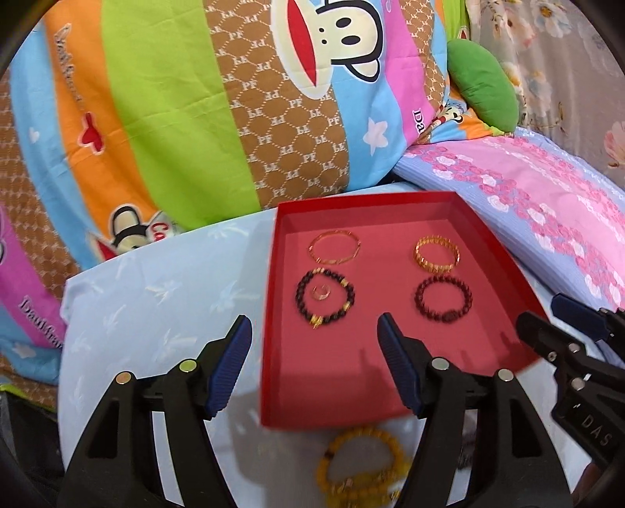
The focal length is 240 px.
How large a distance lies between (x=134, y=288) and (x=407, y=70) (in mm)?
579

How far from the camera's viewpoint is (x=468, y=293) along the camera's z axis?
210 millimetres

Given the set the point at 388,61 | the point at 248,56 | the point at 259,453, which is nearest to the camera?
the point at 259,453

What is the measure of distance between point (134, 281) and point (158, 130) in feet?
0.667

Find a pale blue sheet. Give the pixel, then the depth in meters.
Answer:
(156,305), 0.246 meters

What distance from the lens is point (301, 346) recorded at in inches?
7.84

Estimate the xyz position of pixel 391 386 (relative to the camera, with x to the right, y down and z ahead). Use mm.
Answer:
(63, 106, 164)

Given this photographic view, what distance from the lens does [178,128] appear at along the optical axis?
0.760 ft

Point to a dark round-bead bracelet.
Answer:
[325,299]

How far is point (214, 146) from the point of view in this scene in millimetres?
264

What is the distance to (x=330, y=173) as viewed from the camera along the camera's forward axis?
12.94 inches

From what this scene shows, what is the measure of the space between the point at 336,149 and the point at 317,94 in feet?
0.274

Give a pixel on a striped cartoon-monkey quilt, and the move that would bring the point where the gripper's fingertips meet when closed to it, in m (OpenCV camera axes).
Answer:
[175,117], offset (-0.166, -0.201, 0.093)

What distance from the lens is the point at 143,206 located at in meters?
0.276

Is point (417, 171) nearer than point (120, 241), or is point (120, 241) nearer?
point (120, 241)

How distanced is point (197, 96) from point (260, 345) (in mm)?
292

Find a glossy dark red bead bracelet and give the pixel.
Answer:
(443, 299)

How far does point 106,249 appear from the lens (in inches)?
10.94

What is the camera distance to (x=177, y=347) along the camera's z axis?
0.205 metres

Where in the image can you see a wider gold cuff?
(437, 254)

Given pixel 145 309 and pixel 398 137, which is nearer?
pixel 145 309

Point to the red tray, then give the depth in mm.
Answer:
(390,201), 286 mm

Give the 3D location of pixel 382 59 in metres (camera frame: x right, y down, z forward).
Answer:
(0.112, -0.311, 0.281)
